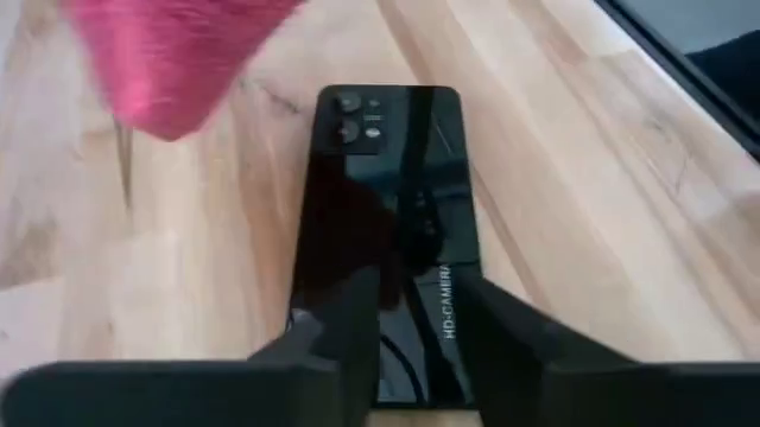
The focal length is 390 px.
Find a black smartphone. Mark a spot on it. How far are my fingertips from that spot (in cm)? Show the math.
Where the fingertips would meet: pixel (419, 285), depth ≈ 11.0 cm
Black smartphone: pixel (386, 211), depth ≈ 15.9 cm
Ahead = object depth − fingertip depth = 15.9 − 11.0 = 4.9 cm
Right of the fingertips ≈ -0.9 cm
Down from the fingertips ≈ -2.2 cm
Distance = √(ahead² + right² + down²) = √(4.9² + (-0.9)² + (-2.2)²) = 5.4 cm
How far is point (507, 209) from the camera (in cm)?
17.8
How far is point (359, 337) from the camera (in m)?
0.067
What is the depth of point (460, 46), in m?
0.238
